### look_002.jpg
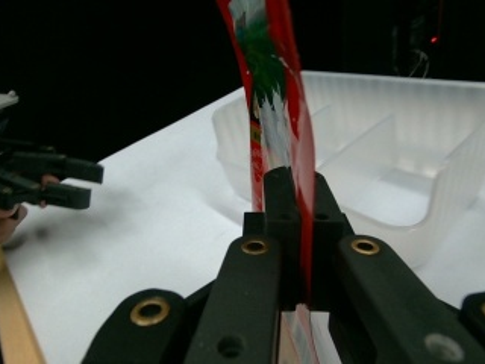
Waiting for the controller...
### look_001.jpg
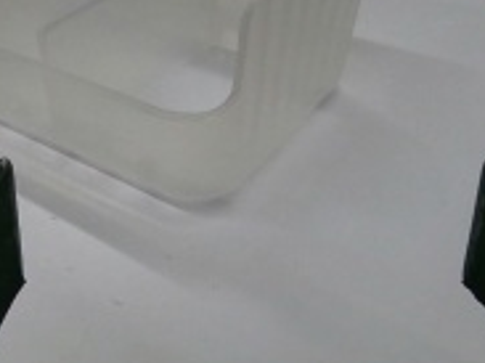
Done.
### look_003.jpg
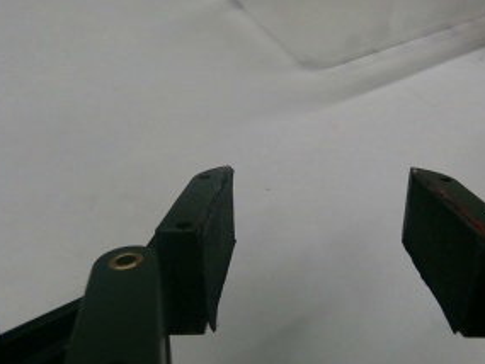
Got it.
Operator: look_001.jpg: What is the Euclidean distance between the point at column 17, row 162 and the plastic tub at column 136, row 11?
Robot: About 9.3 centimeters
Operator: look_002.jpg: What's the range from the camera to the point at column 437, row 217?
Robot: About 20.8 centimeters
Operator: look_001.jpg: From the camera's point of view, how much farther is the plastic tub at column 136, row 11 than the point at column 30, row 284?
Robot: About 6.2 centimeters
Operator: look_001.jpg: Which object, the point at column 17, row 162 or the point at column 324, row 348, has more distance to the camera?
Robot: The point at column 17, row 162
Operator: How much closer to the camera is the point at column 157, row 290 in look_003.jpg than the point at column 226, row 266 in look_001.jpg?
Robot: 15.9 centimeters
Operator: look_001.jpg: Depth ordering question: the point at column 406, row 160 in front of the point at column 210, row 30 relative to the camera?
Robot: Yes
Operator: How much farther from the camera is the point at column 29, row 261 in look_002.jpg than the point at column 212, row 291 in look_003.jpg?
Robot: 29.4 centimeters
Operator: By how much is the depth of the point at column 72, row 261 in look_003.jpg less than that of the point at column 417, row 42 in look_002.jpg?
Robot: 157.8 centimeters
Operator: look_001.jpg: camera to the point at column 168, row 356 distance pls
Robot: About 19.3 centimeters
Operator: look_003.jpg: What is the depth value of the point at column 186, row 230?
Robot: About 7.3 centimeters
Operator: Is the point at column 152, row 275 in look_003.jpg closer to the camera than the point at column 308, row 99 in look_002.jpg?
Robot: Yes
